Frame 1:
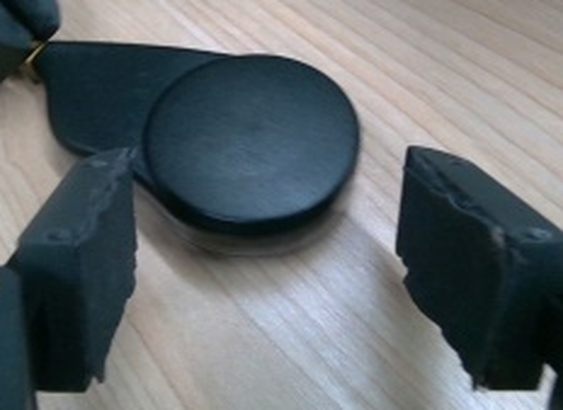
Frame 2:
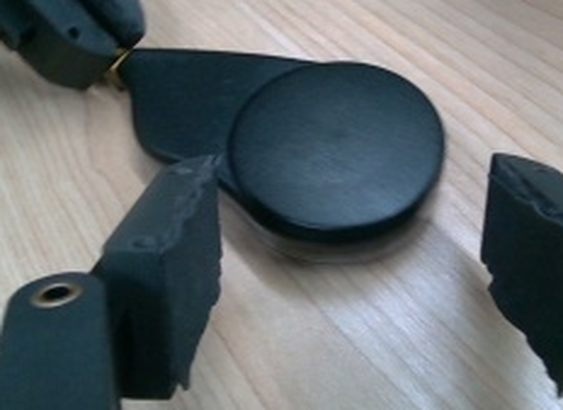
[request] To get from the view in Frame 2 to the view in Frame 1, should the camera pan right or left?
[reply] right
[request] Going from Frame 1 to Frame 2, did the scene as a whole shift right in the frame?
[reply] yes
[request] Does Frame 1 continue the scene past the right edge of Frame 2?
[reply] yes
